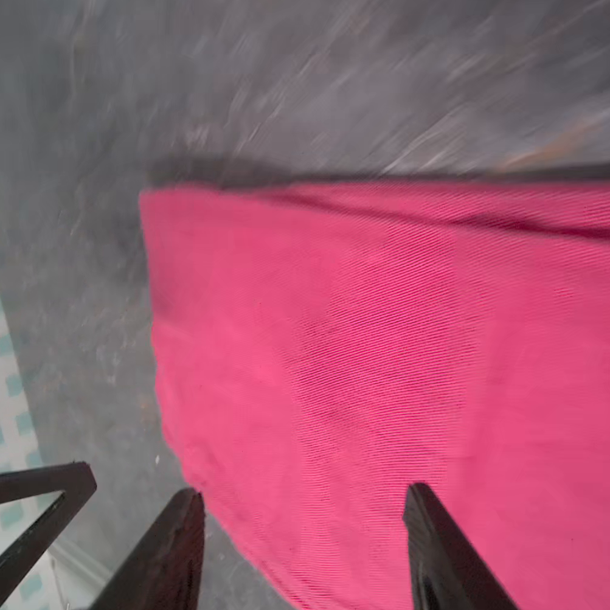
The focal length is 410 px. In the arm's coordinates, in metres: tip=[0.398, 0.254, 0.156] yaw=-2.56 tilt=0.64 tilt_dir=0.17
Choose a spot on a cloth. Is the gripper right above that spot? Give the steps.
Cloth: pixel (517, 379)
Going straight down, the gripper lands at: (451, 360)
Gap right in the picture ≈ 0.028 m
Gap up in the picture ≈ -0.004 m
Picture right, in the arm's axes = (cos(yaw), sin(yaw)) = (cos(-2.56), sin(-2.56)) = (-0.836, -0.549)
Picture up, in the arm's axes = (-sin(yaw), cos(yaw)) = (0.549, -0.836)
Move = gap right × picture right + gap up × picture up = 0.028 × (-0.836, -0.549) + (-0.004) × (0.549, -0.836) = (-0.026, -0.012) m
Goal = tip + move = (0.398, 0.254) + (-0.026, -0.012) = (0.372, 0.242) m
Length of the move = √((-0.026)² + (-0.012)²) = 0.029 m
Lined up (within 0.02 m)? 0.029 ≥ 0.02, so no
